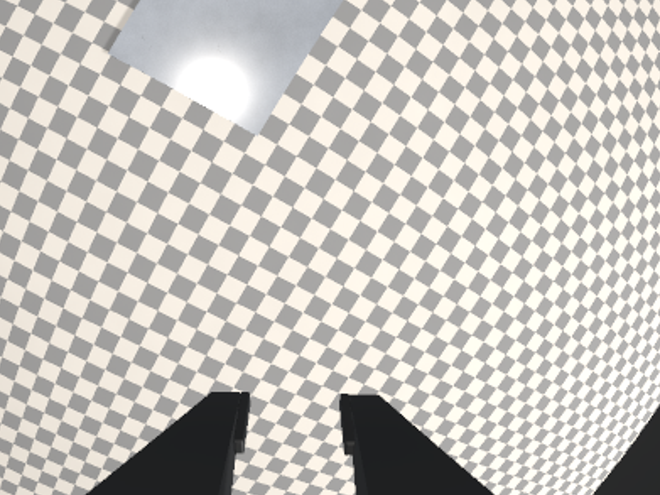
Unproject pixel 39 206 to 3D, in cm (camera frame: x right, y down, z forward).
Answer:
(-17.2, -2.6, 25.6)

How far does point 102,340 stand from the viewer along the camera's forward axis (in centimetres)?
28.7

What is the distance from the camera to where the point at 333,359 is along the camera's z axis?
33.0 cm

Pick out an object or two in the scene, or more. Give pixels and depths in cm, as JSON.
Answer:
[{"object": "tile", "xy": [227, 22], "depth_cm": 25.3}]

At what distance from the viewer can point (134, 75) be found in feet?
0.826

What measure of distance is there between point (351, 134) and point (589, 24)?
8.30 inches

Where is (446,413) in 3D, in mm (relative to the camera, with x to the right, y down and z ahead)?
(94, 131, 370)

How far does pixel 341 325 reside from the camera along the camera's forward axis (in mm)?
325

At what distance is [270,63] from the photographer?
266 millimetres

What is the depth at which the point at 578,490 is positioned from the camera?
1.502ft

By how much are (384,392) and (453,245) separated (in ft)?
0.387

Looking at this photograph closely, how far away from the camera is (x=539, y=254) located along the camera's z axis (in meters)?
0.350

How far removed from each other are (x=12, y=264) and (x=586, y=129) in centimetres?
41.0

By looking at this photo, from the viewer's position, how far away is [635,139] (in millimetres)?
348
